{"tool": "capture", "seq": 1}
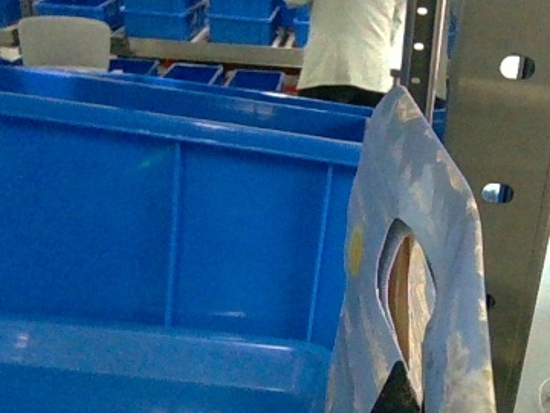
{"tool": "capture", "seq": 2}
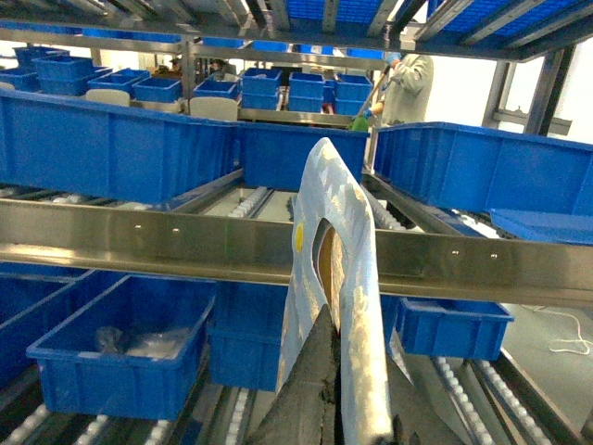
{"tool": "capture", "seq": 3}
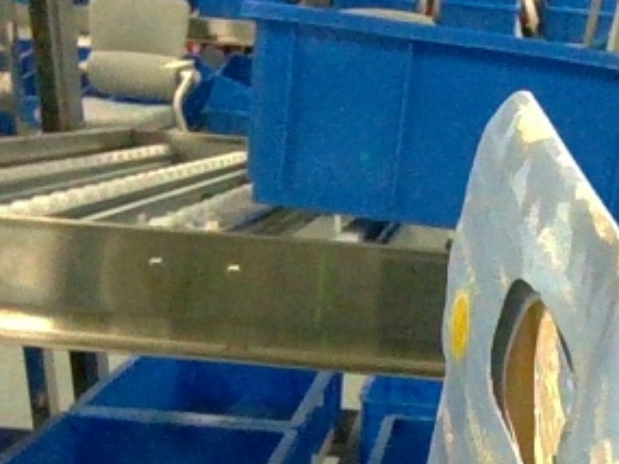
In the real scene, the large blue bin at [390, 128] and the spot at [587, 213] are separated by 659 millimetres, point to point.
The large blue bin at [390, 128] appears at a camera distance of 746 millimetres.
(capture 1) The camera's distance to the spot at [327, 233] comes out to 407 millimetres.
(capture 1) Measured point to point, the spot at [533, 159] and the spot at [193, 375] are 276 millimetres apart.
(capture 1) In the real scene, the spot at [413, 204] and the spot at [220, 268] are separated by 321 millimetres, point to point.
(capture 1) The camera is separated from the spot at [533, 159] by 236 millimetres.
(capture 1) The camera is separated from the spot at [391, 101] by 145 millimetres.
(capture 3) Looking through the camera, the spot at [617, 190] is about 716 millimetres away.
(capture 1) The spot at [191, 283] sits 427 millimetres from the camera.
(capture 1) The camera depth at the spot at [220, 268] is 422 millimetres.
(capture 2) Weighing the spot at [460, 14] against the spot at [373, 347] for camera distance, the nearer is the spot at [373, 347].
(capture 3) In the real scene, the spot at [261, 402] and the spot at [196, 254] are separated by 1091 millimetres, point to point.
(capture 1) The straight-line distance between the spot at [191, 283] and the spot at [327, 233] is 99 millimetres.
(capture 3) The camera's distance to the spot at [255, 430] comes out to 1242 millimetres.
